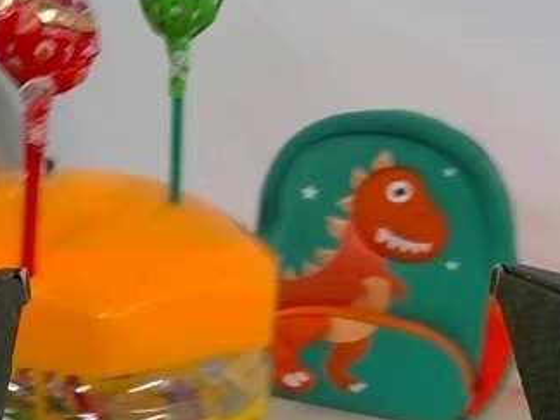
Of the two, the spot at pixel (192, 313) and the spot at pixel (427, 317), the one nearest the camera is the spot at pixel (192, 313).
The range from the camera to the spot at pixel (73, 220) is 18.6 centimetres.
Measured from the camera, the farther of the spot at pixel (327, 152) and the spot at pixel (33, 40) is the spot at pixel (327, 152).
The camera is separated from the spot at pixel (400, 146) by 59.2 centimetres.
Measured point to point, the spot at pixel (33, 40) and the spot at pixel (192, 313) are 8.0 centimetres apart.
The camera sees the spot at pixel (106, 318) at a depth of 16.6 centimetres.
